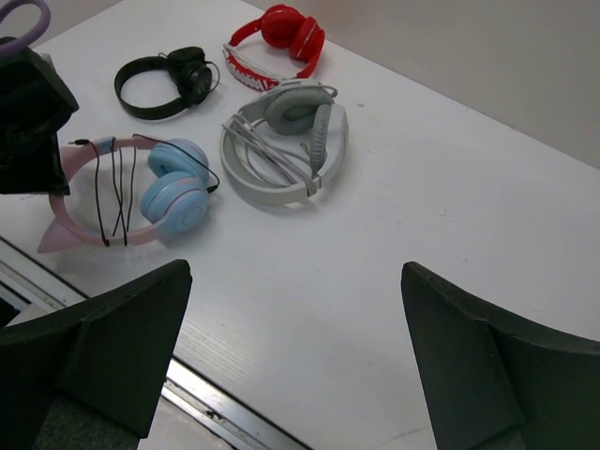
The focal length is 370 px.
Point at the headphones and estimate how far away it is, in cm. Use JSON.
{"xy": [296, 107], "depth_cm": 59.2}
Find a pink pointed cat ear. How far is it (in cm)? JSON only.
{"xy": [57, 239], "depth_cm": 47.7}
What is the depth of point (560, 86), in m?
0.648
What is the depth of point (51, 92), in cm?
31.9
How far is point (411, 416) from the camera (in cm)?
44.4
